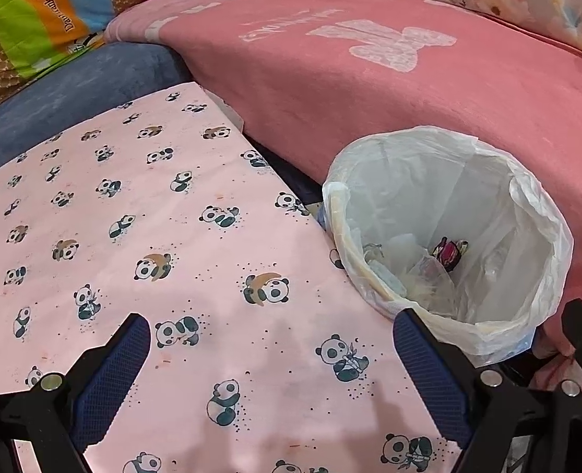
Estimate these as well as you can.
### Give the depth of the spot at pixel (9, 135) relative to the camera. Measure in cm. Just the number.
48.2

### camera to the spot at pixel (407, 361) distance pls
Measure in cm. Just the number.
10.3

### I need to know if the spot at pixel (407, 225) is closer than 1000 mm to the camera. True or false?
True

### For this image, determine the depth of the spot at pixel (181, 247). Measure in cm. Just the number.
27.4

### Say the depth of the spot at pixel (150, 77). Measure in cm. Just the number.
68.4

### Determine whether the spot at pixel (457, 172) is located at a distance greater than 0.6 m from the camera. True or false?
False

